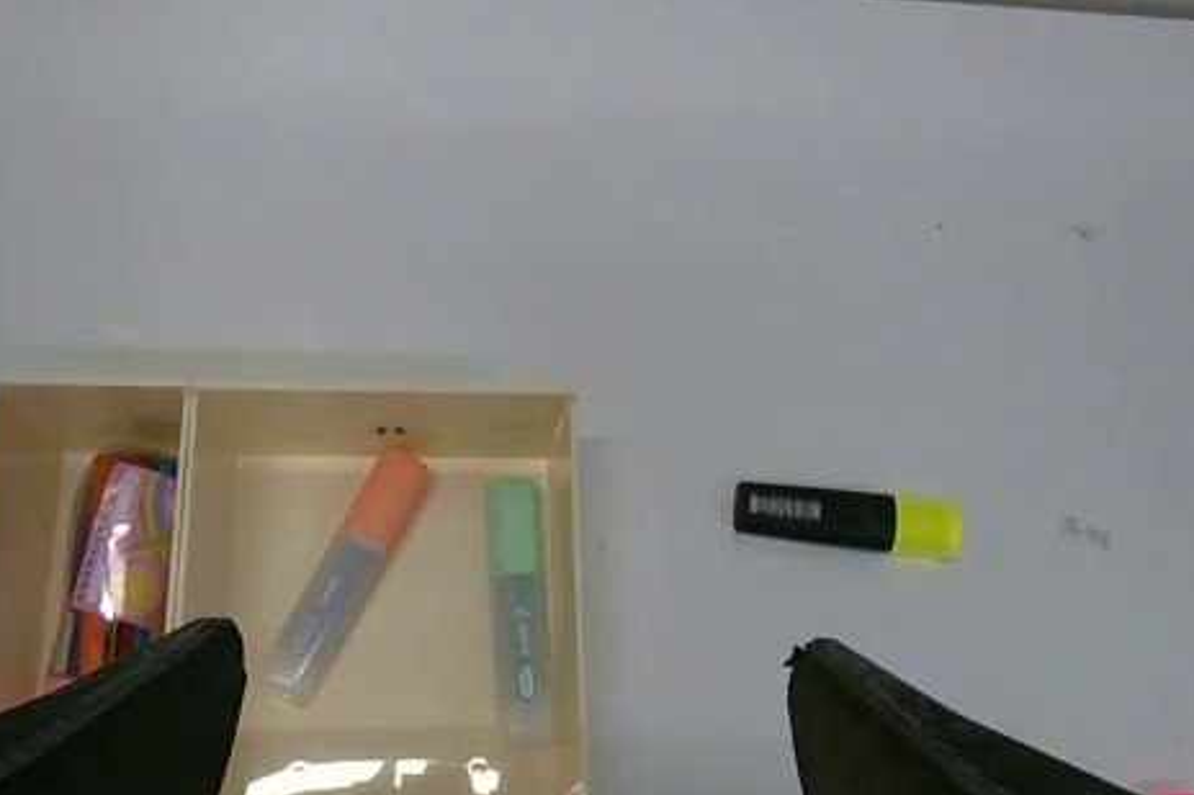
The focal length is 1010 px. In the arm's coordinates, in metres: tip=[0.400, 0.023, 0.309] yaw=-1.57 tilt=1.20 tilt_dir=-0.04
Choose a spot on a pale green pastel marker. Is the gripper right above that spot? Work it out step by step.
Pale green pastel marker: pixel (513, 497)
Going straight down, the gripper lands at: (460, 788)
Offset right in the picture ≈ 0.019 m
Offset up in the picture ≈ 0.127 m
Picture right, in the arm's axes = (cos(yaw), sin(yaw)) = (cos(-1.57), sin(-1.57)) = (0.001, -1.000)
Picture up, in the arm's axes = (-sin(yaw), cos(yaw)) = (1.000, 0.001)
Move = offset right × picture right + offset up × picture up = 0.019 × (0.001, -1.000) + 0.127 × (1.000, 0.001) = (0.127, -0.019) m
Goal = tip + move = (0.400, 0.023) + (0.127, -0.019) = (0.527, 0.004) m
Length of the move = √(0.127² + (-0.019)²) = 0.128 m
Lined up (within 0.02 m)? 0.128 ≥ 0.02, so no
